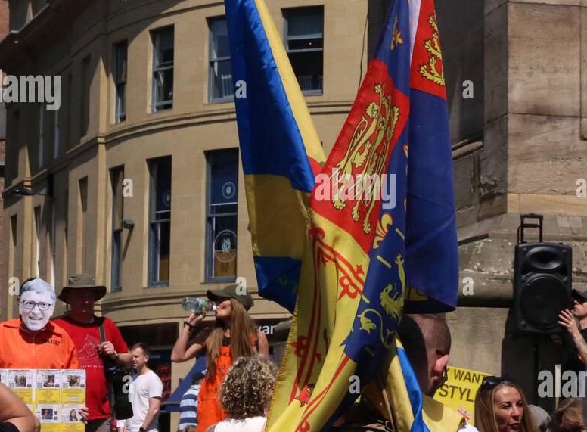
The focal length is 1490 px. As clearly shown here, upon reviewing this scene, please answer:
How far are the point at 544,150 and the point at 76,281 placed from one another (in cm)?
363

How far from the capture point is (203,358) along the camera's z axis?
44.5ft

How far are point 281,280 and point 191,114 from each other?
1331 inches

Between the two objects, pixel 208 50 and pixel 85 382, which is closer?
pixel 85 382

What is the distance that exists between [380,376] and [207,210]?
34.1 metres

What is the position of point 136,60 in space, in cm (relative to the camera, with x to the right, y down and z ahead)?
(-438, -433, 4171)

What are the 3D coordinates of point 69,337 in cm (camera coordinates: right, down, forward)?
(-157, 85, 1046)

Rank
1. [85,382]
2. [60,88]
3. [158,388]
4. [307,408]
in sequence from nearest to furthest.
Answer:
[307,408] < [85,382] < [158,388] < [60,88]

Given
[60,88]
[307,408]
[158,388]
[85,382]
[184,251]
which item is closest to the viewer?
[307,408]

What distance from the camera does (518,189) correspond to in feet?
35.6

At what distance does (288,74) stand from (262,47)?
16 centimetres

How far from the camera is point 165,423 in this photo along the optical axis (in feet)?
122

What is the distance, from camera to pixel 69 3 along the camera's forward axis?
46.3 m

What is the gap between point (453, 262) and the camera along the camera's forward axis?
5931mm

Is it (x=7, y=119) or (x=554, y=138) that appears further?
(x=7, y=119)

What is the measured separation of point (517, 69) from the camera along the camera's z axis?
36.1 ft

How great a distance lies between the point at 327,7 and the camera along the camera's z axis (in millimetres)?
37900

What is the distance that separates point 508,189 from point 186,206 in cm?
2876

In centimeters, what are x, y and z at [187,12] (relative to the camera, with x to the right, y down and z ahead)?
(-286, -549, 4025)

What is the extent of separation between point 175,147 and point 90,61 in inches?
242

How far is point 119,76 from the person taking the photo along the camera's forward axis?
43238 millimetres

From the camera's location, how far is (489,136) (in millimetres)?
11178

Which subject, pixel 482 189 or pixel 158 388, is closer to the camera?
pixel 482 189
